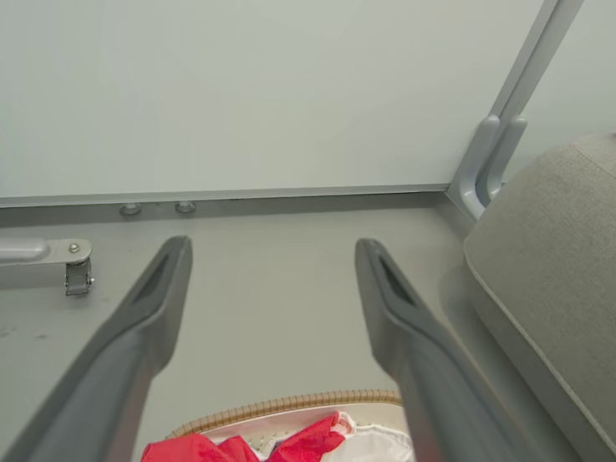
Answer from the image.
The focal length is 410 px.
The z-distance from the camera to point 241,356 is 57.5 centimeters.
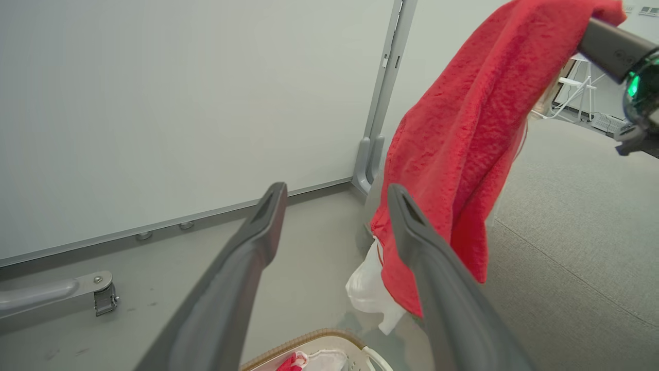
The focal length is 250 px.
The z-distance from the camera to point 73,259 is 57.0 centimeters.
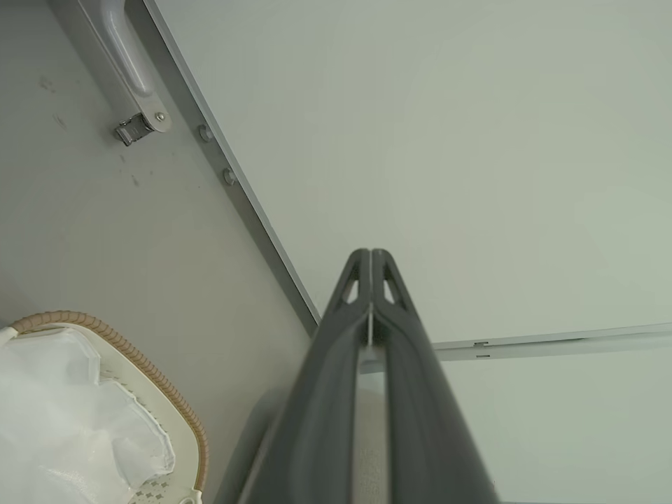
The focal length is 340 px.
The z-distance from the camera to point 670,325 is 68.3 centimeters.
